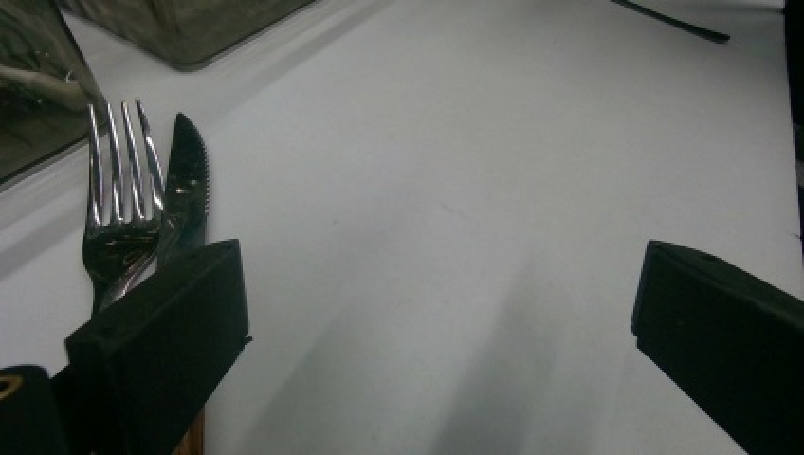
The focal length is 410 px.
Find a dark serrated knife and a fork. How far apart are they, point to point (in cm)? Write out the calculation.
Dark serrated knife: at (182, 232), depth: about 13.6 cm
Fork: at (118, 247), depth: about 13.1 cm
Difference in the image plane: about 1.8 cm
Depth difference = 13.6 - 13.1 = 0.5 cm
Straight-line distance = sqrt(difference in the image plane^2 + depth difference^2) = sqrt(1.8^2 + 0.5^2) = 1.9 cm
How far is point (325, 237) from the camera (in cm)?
14.6
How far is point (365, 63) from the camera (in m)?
0.209
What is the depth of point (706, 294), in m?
0.066
